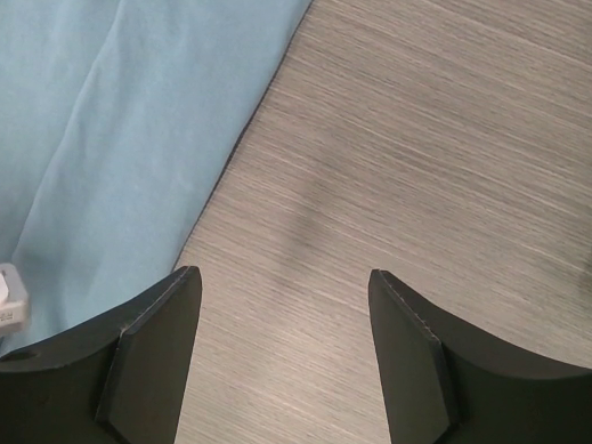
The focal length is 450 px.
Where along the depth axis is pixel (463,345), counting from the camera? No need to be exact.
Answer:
Roughly 84 millimetres.
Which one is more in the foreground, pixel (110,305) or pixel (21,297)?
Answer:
Pixel (21,297).
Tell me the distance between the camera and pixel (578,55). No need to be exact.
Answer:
Estimated at 302 millimetres.
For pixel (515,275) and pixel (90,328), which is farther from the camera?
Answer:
Pixel (515,275) is further.
